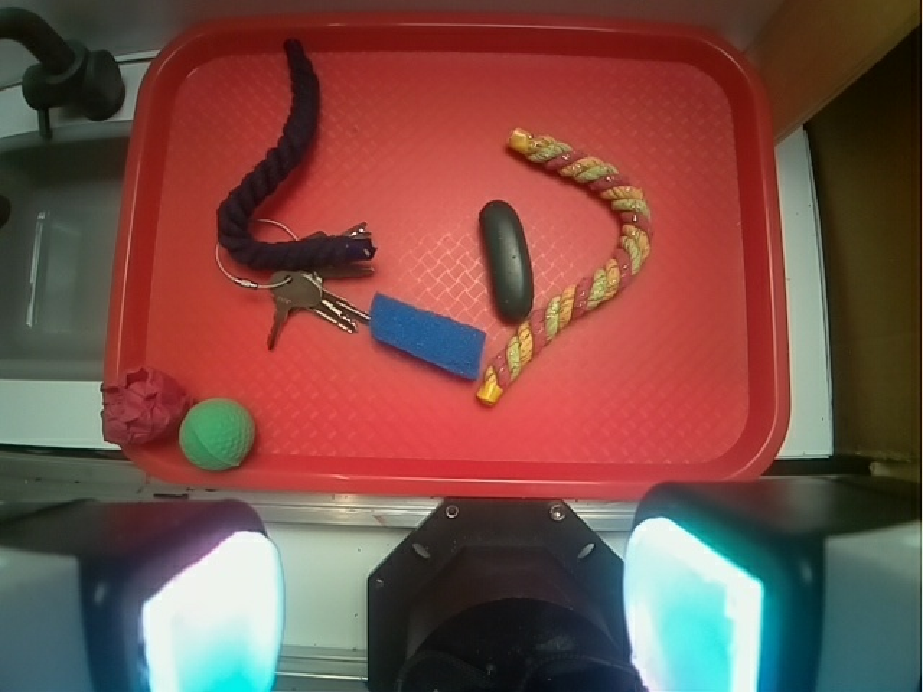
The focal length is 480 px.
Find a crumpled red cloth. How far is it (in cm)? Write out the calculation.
Pixel: (142, 407)
Opposite edges: (102, 427), (182, 387)
Span in the image = √((182 - 102)² + (427 - 387)²) = 89 px
Physical span ≈ 4.9 cm
Depth = focal length · physical span / span in the image = 480 · 4.9 / 89 = 26.4 cm
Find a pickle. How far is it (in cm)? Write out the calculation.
Pixel: (504, 257)
Opposite edges: (496, 201), (519, 323)
Span in the image = √((519 - 496)² + (323 - 201)²) = 124 px
Physical span ≈ 7.4 cm
Depth = focal length · physical span / span in the image = 480 · 7.4 / 124 = 28.6 cm
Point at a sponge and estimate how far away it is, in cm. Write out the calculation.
Pixel: (427, 333)
Opposite edges: (369, 316), (482, 357)
Span in the image = √((482 - 369)² + (357 - 316)²) = 120 px
Physical span ≈ 7.1 cm
Depth = focal length · physical span / span in the image = 480 · 7.1 / 120 = 28.4 cm
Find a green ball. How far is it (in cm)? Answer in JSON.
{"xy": [218, 434], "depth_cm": 26.4}
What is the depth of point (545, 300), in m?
0.29
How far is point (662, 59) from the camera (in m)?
0.31
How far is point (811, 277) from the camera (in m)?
0.30
